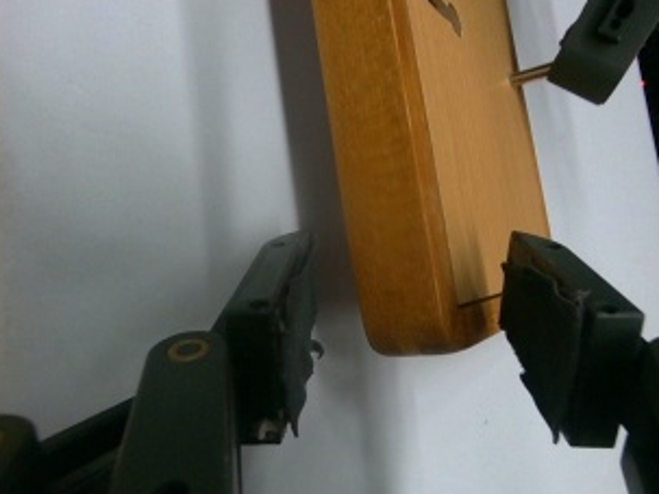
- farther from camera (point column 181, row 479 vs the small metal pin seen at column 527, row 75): the small metal pin seen at column 527, row 75
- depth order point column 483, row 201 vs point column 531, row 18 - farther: point column 531, row 18
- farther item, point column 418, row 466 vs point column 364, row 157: point column 418, row 466
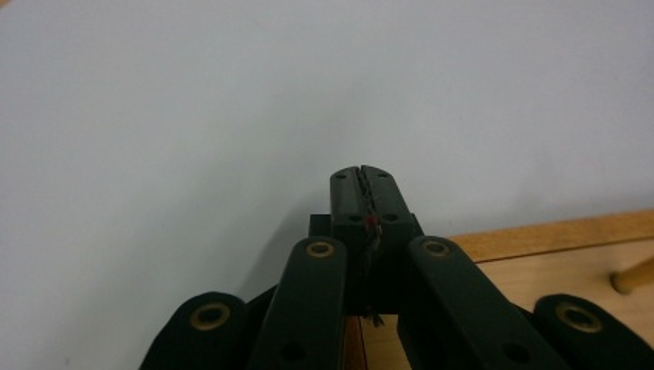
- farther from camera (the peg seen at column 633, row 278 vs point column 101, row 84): point column 101, row 84
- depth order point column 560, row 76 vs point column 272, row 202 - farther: point column 560, row 76
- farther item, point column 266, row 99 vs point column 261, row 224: point column 266, row 99
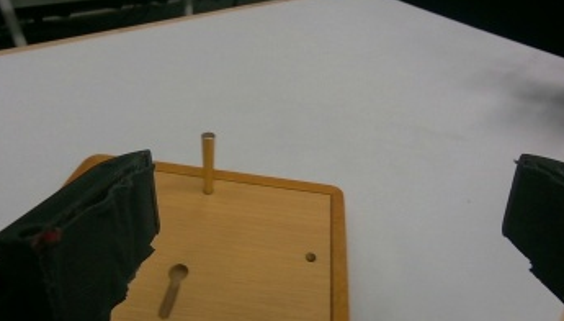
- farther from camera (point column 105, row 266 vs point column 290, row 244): point column 290, row 244
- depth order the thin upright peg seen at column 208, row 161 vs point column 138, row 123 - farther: point column 138, row 123
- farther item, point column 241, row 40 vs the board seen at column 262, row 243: point column 241, row 40
